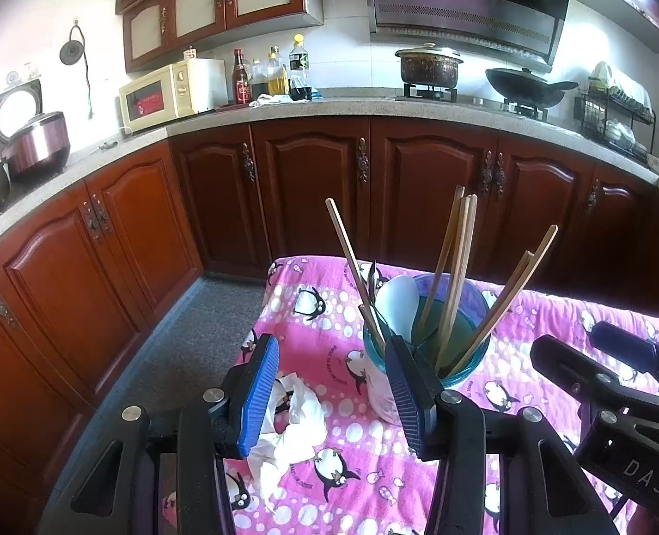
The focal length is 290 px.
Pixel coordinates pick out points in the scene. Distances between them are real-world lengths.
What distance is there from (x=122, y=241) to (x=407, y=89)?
3.861 ft

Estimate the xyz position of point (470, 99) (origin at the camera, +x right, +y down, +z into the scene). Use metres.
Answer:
(0.660, -0.794, 1.049)

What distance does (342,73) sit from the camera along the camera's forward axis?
1136 mm

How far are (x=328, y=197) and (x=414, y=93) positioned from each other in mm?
542

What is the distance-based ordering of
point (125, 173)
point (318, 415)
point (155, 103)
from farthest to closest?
point (155, 103)
point (125, 173)
point (318, 415)

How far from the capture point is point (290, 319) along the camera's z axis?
0.401 metres

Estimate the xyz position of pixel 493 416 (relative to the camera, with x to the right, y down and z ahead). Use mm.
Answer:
(50, 45, 68)

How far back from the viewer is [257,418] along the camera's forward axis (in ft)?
0.269

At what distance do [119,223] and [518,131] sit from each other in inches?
51.63

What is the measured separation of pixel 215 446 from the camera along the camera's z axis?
6.1 centimetres

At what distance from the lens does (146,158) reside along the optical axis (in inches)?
33.42

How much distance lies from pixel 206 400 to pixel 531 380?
1.320 feet

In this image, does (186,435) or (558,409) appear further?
(558,409)

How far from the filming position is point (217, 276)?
133.5cm

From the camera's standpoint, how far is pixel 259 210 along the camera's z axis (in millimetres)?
1043

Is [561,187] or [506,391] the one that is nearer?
[506,391]

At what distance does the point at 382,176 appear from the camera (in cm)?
86.2
